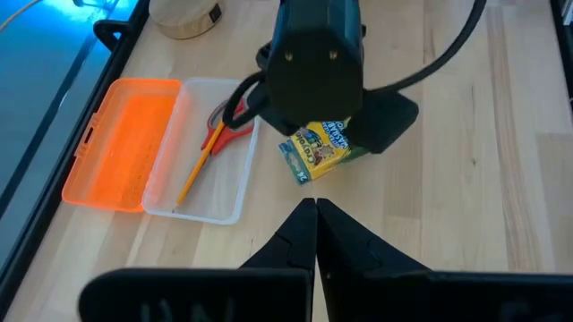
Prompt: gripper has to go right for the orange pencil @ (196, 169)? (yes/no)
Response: No

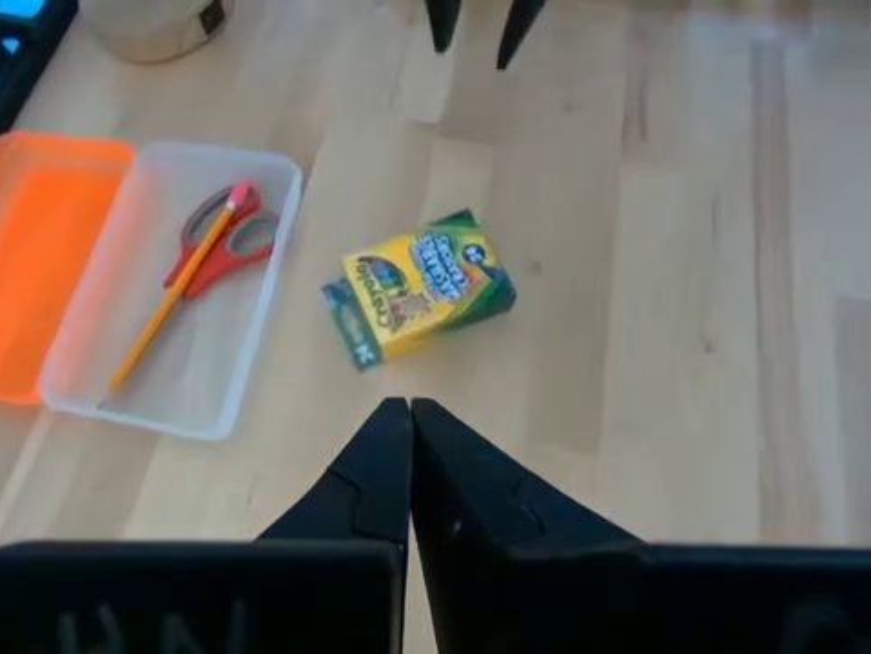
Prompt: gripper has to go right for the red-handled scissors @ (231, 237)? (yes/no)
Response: No

